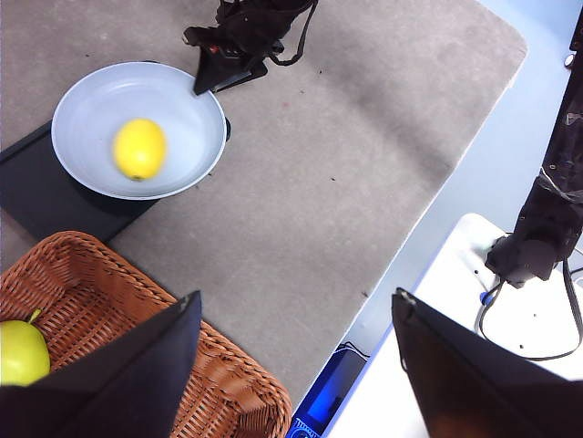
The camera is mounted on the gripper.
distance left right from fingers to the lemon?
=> For the lemon: 18.7 cm to the left.
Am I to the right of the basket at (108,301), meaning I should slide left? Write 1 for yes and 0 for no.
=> 1
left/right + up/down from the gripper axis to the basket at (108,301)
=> The gripper should go 20.2 cm to the left and 16.5 cm down.
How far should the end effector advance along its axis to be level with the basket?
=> Approx. 27.0 cm.
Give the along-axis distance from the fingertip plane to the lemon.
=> I'd say 37.3 cm.
